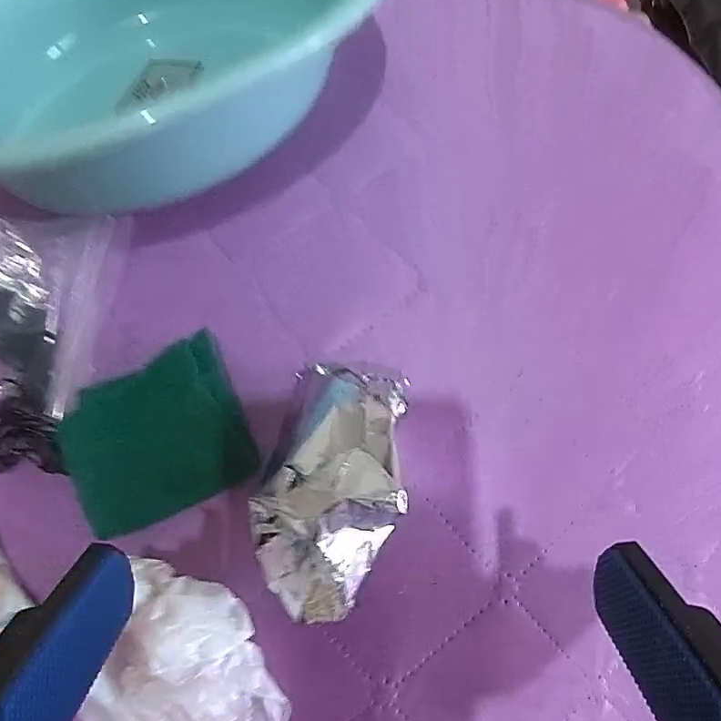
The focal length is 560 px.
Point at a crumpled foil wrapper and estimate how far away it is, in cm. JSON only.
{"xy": [334, 482], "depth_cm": 16.5}
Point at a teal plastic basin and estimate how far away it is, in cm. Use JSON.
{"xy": [132, 36], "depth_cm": 30.0}
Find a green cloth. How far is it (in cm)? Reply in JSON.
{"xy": [157, 438], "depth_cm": 20.8}
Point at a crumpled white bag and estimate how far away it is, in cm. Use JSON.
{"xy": [188, 675], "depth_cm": 15.3}
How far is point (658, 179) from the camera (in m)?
0.264
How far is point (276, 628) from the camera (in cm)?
19.5
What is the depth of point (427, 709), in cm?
18.4
